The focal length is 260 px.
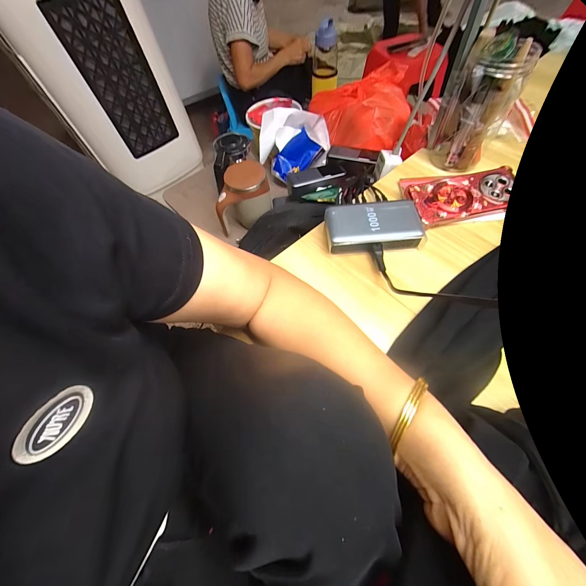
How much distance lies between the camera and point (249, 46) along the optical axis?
1.03 metres

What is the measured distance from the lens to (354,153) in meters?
0.61

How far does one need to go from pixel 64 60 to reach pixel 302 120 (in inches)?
24.62

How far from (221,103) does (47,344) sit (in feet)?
5.89

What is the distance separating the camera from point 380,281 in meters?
0.36

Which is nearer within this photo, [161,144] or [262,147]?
[262,147]

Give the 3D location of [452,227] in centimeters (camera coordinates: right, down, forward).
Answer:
(24.0, -9.8, 39.8)

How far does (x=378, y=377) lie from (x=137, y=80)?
1051 mm

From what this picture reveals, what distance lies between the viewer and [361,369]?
0.658 ft

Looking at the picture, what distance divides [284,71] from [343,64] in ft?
4.60

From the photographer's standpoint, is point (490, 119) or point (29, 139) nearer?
point (29, 139)

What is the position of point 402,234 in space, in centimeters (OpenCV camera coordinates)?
(15.1, -8.1, 36.5)

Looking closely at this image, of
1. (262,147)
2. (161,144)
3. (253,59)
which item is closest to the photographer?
(262,147)

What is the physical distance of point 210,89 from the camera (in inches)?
60.98

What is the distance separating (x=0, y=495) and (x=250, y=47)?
1.39m

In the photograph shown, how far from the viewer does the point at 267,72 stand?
3.643ft

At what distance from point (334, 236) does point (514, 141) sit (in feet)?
1.34

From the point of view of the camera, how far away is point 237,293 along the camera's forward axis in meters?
0.23

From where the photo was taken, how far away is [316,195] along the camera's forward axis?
1.797 ft

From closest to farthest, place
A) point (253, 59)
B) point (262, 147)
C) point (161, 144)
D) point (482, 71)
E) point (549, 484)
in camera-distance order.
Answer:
point (549, 484) < point (482, 71) < point (262, 147) < point (161, 144) < point (253, 59)

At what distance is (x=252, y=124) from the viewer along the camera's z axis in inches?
28.04

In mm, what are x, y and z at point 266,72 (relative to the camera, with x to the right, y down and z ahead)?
(-111, -926, 1112)
